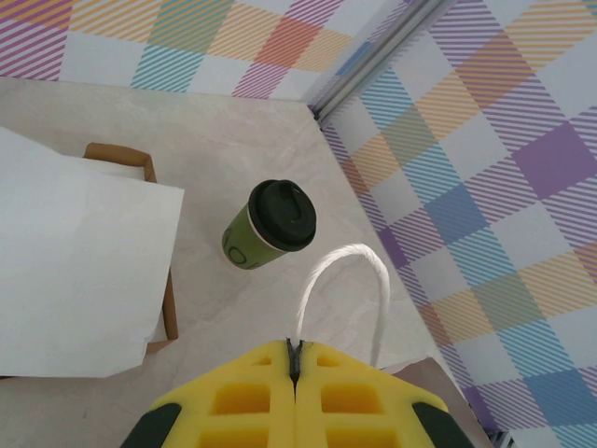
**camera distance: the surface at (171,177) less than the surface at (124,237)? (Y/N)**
N.

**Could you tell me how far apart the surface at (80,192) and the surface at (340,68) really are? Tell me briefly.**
Straight line: 54.7 centimeters.

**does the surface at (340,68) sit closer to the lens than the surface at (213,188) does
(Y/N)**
N.

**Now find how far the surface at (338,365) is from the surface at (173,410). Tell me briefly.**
It comes to 3.4 centimeters.

